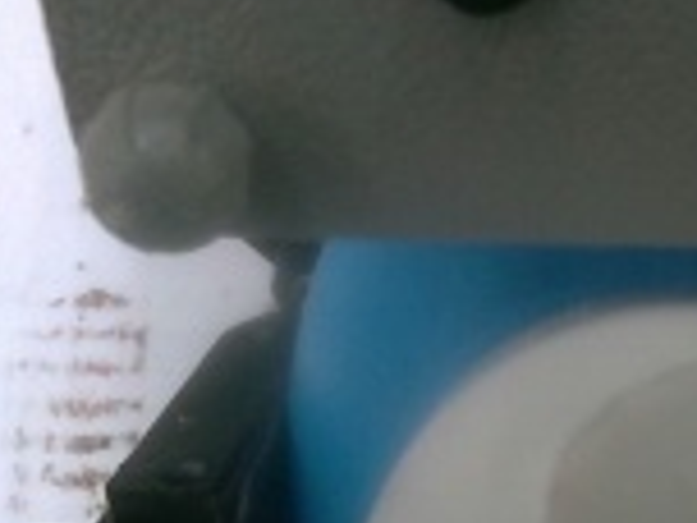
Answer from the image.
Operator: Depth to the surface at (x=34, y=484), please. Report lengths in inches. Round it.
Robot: Approximately 13 inches
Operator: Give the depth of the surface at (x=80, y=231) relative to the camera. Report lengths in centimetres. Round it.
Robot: Approximately 32 centimetres
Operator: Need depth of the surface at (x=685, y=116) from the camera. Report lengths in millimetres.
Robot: Approximately 55 millimetres
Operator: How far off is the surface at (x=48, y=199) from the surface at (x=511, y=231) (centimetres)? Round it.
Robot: Approximately 28 centimetres
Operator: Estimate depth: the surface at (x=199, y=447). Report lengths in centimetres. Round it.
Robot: Approximately 8 centimetres
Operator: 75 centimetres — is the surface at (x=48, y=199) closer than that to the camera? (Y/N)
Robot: Y
